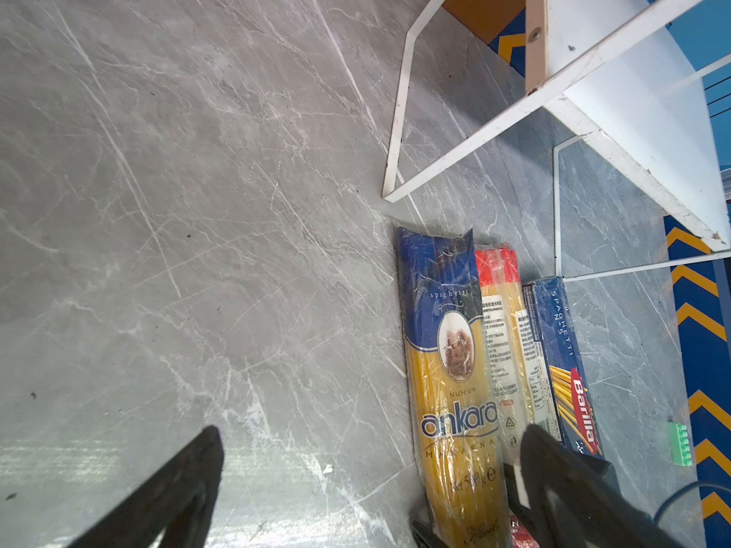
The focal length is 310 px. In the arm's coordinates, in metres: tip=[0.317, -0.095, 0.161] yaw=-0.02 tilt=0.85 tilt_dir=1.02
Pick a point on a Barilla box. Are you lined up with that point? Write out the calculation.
Barilla box: at (544, 293)
Where the gripper would land if it went straight down: (264, 390)
Error right in the image ≈ 0.288 m
Error up in the image ≈ 0.082 m
Image right, in the arm's axes = (cos(yaw), sin(yaw)) = (cos(-0.02), sin(-0.02)) = (1.000, -0.020)
Image up, in the arm's axes = (-sin(yaw), cos(yaw)) = (0.020, 1.000)
Move = error right × image right + error up × image up = 0.288 × (1.000, -0.020) + 0.082 × (0.020, 1.000) = (0.290, 0.076) m
Goal = tip + move = (0.317, -0.095) + (0.290, 0.076) = (0.607, -0.019) m
Distance to move = √(0.290² + 0.076²) = 0.300 m
Lined up (within 0.02 m)? 0.300 ≥ 0.02, so no
